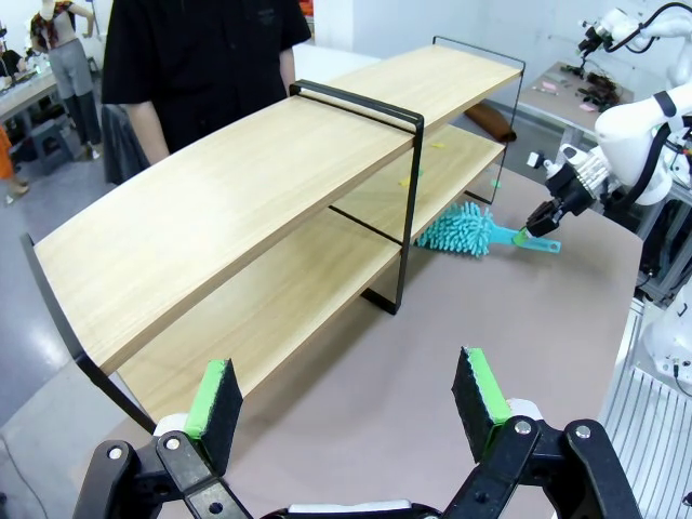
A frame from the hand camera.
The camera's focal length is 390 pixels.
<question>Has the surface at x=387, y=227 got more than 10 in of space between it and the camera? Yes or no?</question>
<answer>yes</answer>
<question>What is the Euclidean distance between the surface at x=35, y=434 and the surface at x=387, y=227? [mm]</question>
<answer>About 1712 mm.</answer>
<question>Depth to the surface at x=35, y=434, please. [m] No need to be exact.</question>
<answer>It's 1.19 m away.</answer>
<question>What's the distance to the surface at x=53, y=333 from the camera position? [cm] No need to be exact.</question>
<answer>Close to 155 cm.</answer>
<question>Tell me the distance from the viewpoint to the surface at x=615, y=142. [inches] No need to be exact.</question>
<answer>The surface at x=615, y=142 sits about 19 in away.</answer>
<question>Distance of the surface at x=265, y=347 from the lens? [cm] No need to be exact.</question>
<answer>The depth is 45 cm.</answer>
